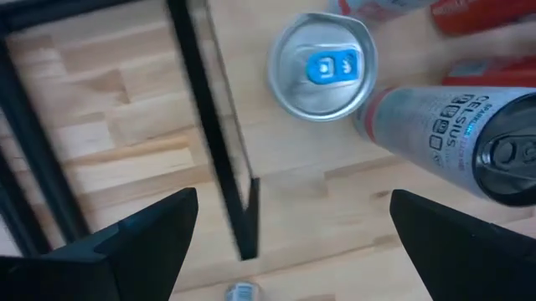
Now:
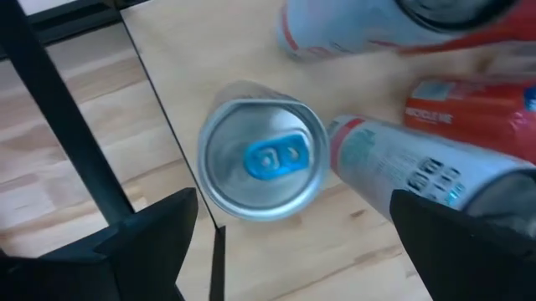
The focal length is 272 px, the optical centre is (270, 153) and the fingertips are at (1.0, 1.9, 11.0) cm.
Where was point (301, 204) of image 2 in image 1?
[348, 111]
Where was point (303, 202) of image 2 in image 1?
[350, 110]
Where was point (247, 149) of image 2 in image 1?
[311, 56]
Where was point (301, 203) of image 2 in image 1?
[348, 110]
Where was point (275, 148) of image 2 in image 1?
[333, 58]
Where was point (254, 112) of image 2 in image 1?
[321, 26]
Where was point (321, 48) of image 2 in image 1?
[373, 5]
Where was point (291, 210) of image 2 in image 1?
[339, 115]
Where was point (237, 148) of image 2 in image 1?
[303, 55]
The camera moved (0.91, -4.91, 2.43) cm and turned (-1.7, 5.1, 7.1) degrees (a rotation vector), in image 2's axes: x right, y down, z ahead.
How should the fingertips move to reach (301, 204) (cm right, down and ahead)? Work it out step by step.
Match in image 1: (348, 111)
Lens distortion: small
Without the rotation = (348, 111) rotated by (1.7, -5.1, -7.1) degrees = (317, 96)
Disparity in y = 96 - 204 = -108 px
Pixels from centre = 96 - 153 = -57 px
Depth = (focal length * move down - pixels from centre * move ahead) / disparity = (272 * (-4.91) - (-57) * 2.43) / (-108) = (-1335.52 - (-138.51)) / (-108) = -1197.01 / (-108) = 11.1 cm
Right of the camera = (x - centre x) * depth / focal length = (301 - 270) * 11.1 / 272 = 1.3 cm
Down from the camera = (y - centre y) * depth / focal length = (204 - 153) * 11.1 / 272 = 2.1 cm
From the fingertips = (right, down, depth) - fingertips = (1.3, 2.1, 11.1) - (1.0, 1.9, 11.0) = (0.3, 0.2, 0.1) cm
Between the fingers? yes
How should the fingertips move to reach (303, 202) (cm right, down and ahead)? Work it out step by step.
Match in image 1: (350, 110)
Lens distortion: small
Without the rotation = (350, 110) rotated by (1.7, -5.1, -7.1) degrees = (318, 95)
Disparity in y = 95 - 202 = -107 px
Pixels from centre = 95 - 153 = -58 px
Depth = (focal length * move down - pixels from centre * move ahead) / disparity = (272 * (-4.91) - (-58) * 2.43) / (-107) = (-1335.52 - (-140.94)) / (-107) = -1194.58 / (-107) = 11.2 cm
Right of the camera = (x - centre x) * depth / focal length = (303 - 270) * 11.2 / 272 = 1.4 cm
Down from the camera = (y - centre y) * depth / focal length = (202 - 153) * 11.2 / 272 = 2.0 cm
From the fingertips = (right, down, depth) - fingertips = (1.4, 2.0, 11.2) - (1.0, 1.9, 11.0) = (0.4, 0.1, 0.2) cm
Between the fingers? yes
